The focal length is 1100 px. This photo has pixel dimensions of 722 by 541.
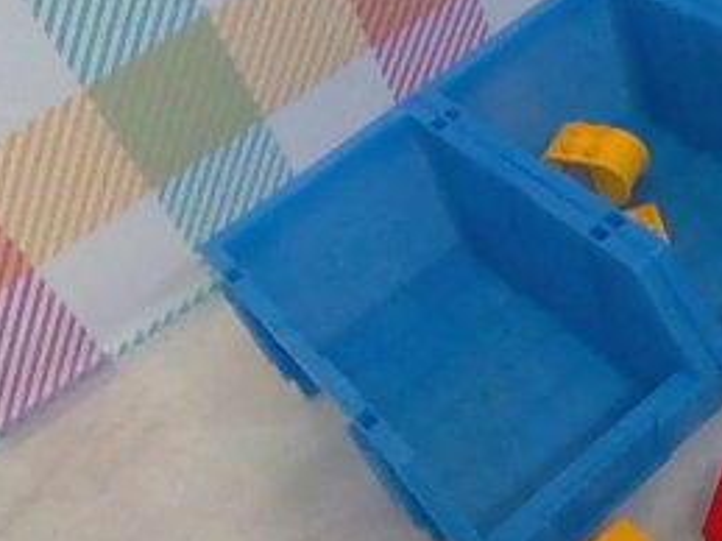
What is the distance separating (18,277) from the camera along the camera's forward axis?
71.1 centimetres

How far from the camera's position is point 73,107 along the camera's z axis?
0.67 m

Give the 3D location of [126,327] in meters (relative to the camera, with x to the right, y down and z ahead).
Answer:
(-0.158, 0.039, 0.767)

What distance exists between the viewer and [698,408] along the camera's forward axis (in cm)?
52.1

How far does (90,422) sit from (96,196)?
5.69 inches

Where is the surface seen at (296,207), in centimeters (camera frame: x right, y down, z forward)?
(-3.5, -3.6, 62.4)

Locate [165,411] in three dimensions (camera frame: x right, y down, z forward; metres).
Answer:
(-0.121, 0.088, 0.703)

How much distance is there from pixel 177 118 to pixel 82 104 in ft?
0.20

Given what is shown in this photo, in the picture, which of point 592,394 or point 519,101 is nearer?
point 592,394

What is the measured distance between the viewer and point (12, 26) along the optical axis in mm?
629

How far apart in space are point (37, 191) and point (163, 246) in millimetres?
96

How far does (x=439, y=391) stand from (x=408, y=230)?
10.3 centimetres

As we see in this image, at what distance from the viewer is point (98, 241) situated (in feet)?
2.38

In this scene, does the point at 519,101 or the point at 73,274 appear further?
the point at 73,274

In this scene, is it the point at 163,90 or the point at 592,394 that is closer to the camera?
the point at 592,394

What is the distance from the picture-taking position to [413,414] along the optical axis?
627mm

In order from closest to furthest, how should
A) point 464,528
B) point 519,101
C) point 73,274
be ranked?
point 464,528 < point 519,101 < point 73,274

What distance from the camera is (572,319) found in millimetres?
613

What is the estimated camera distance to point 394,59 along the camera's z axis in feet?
2.49

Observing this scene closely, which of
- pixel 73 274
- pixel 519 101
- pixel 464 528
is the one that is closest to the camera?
pixel 464 528

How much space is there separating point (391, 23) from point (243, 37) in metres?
0.11

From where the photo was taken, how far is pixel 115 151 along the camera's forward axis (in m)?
0.70

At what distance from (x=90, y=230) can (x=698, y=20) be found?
0.40 meters
